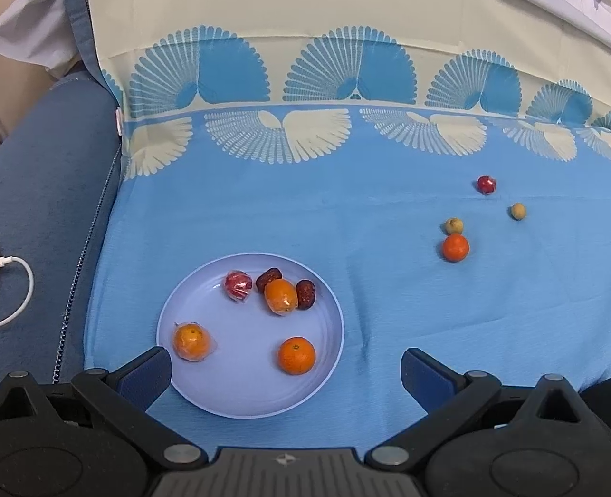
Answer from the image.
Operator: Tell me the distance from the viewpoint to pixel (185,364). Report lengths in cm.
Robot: 34.7 cm.
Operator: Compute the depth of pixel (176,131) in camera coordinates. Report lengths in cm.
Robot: 61.9 cm.
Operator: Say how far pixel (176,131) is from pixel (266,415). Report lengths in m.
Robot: 0.537 m.
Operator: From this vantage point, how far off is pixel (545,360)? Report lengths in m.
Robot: 0.354 m.
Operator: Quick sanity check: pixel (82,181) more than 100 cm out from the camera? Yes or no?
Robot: No.
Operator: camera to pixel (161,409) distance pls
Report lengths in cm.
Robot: 31.6 cm.
